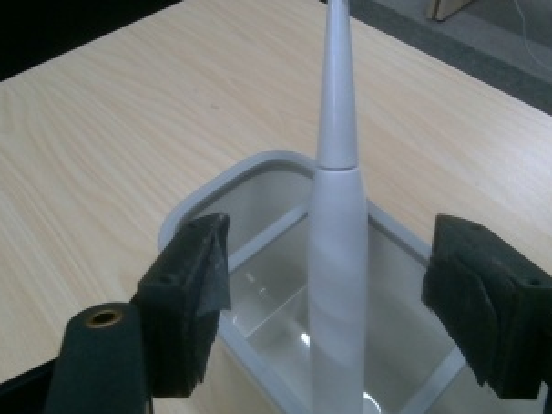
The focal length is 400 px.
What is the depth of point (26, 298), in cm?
26.2
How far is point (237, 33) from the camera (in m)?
0.427
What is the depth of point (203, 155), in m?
0.328
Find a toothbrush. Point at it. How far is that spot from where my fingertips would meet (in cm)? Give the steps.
Where the fingertips would meet: at (323, 245), depth ~ 11.2 cm
Toothbrush: at (337, 247), depth ~ 15.1 cm
Ahead = object depth - fingertip depth = 15.1 - 11.2 = 3.9 cm
Right of the fingertips ~ 0.9 cm
Down from the fingertips ~ 0.4 cm
Straight-line distance = sqrt(ahead**2 + right**2 + down**2) = sqrt(3.9**2 + 0.9**2 + 0.4**2) = 4.0 cm
